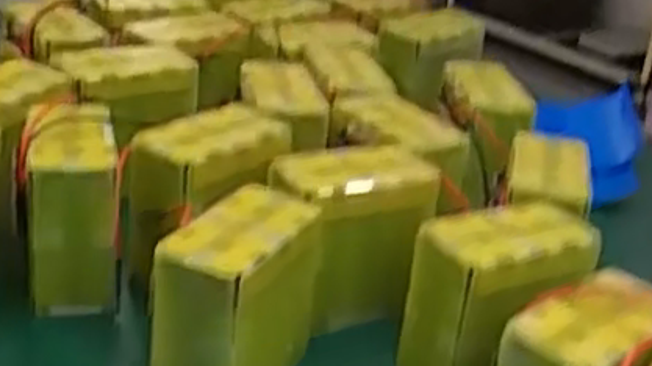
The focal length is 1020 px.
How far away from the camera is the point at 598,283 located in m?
0.75

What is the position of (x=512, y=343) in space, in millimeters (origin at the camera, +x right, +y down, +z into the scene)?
(125, 108, 682)

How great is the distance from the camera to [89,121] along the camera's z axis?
0.91 metres

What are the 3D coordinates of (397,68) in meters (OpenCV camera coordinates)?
(0.096, -0.153, 1.362)

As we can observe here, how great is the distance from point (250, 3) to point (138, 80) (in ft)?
0.94

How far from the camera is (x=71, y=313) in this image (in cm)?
88.9

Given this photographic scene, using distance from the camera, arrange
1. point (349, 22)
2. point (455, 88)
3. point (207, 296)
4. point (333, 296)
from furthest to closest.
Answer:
point (349, 22) → point (455, 88) → point (333, 296) → point (207, 296)

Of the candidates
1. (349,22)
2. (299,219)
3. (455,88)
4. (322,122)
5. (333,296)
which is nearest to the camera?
(299,219)

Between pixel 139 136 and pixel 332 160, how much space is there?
172 mm

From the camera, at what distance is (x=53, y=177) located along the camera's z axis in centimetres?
84.2

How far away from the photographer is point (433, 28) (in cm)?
132.1

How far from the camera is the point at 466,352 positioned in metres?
0.80

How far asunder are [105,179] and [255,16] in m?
0.49

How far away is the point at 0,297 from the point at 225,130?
9.74 inches

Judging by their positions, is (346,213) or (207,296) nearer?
(207,296)

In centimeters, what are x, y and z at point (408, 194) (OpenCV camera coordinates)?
(7.3, 1.0, 90.1)

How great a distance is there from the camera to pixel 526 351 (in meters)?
0.67

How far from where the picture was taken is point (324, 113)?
103.5 centimetres

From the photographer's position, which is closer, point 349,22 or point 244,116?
point 244,116

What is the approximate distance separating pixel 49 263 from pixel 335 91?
0.37m

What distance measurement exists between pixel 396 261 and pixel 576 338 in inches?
10.53

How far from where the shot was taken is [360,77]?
43.97 inches

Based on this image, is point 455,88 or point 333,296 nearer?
point 333,296
